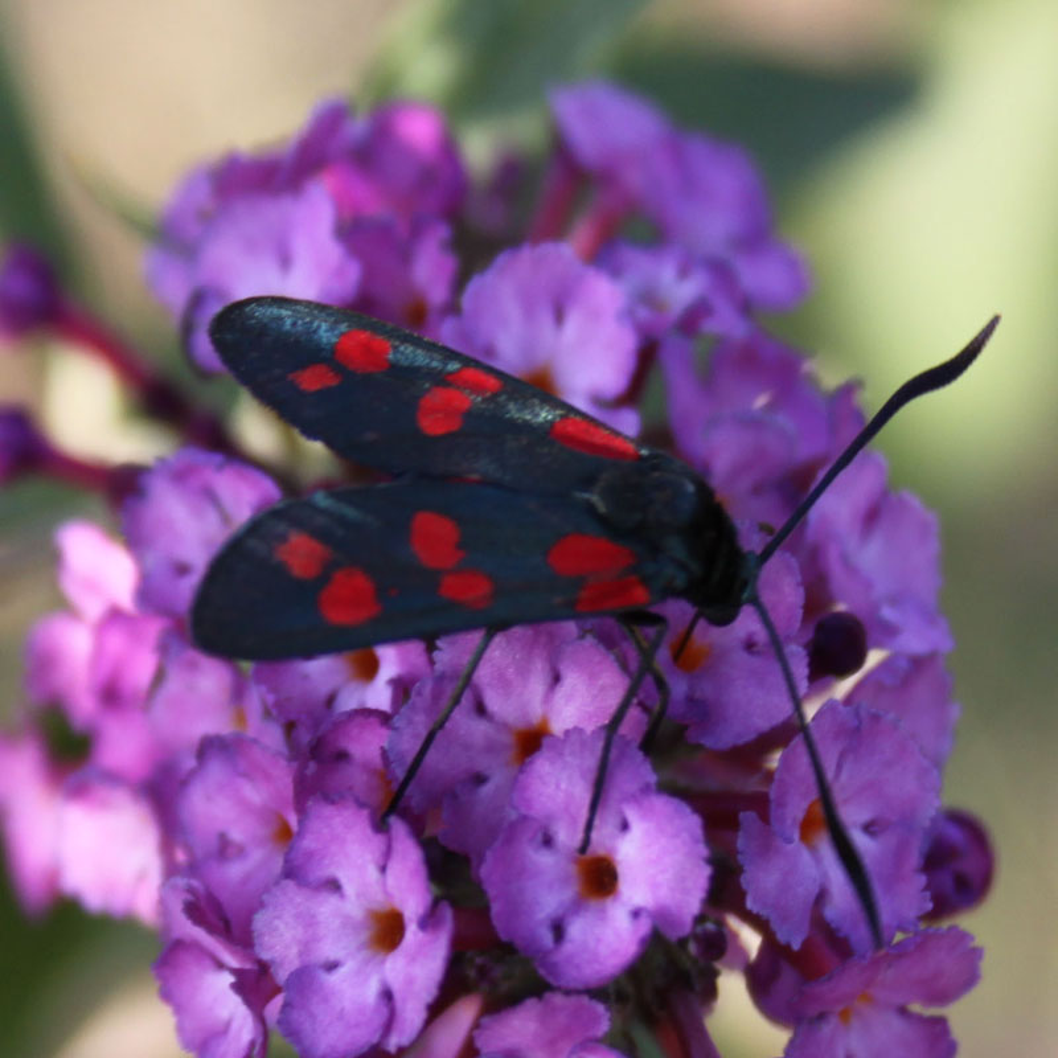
Input: Distance from camera: which is greater, the spot at pixel x=446, y=173 or the small purple floret at x=601, y=878?
Output: The spot at pixel x=446, y=173 is farther.
Input: Given 4 inches, is the six-spot burnet moth at x=476, y=509 nearer the camera than that?
Output: yes
Input: How far from the camera would you say the spot at pixel x=648, y=824 is? (Unit: inches) A rough figure will do.
Output: Around 3 inches.
